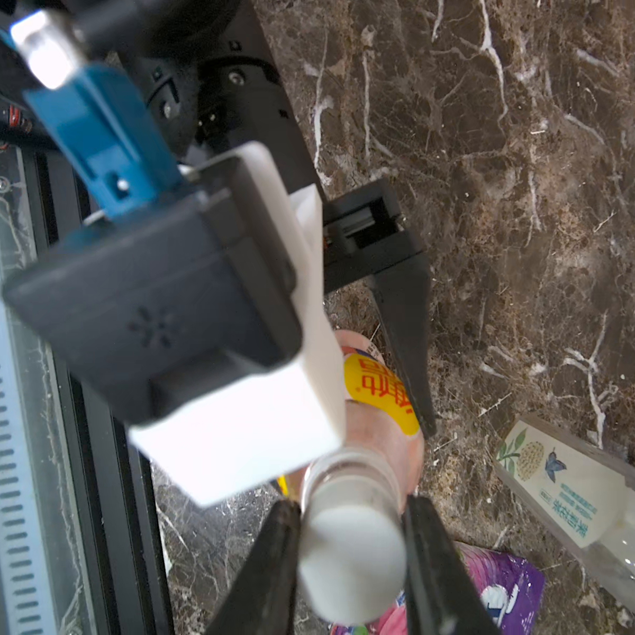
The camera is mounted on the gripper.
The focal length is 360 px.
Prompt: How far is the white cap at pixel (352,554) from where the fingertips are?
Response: 10 millimetres

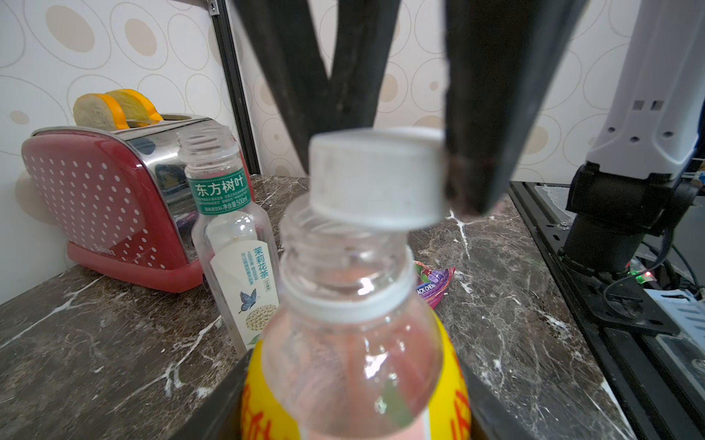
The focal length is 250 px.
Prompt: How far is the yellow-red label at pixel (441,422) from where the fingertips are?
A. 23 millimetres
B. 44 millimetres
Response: B. 44 millimetres

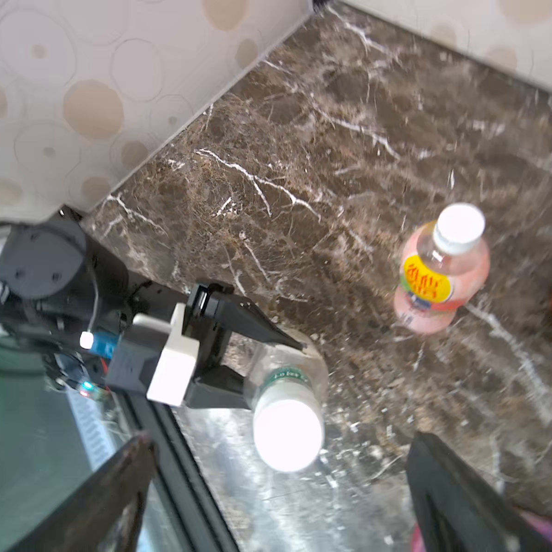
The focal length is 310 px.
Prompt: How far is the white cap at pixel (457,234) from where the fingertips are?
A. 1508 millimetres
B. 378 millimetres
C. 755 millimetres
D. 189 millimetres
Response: D. 189 millimetres

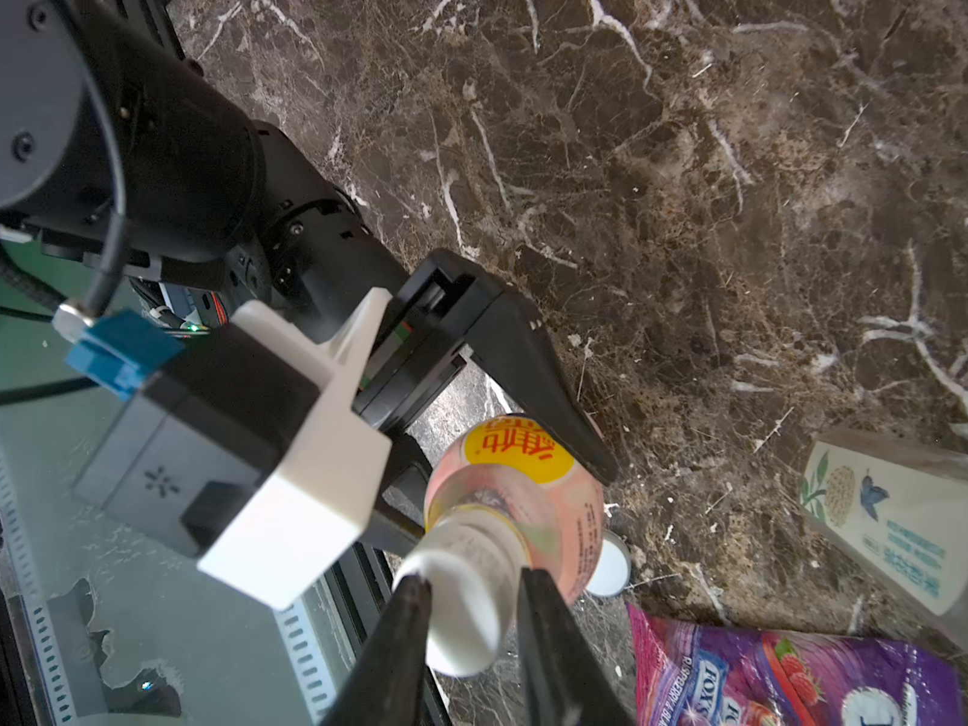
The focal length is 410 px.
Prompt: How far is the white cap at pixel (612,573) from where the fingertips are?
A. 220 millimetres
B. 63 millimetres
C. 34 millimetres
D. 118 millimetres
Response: A. 220 millimetres

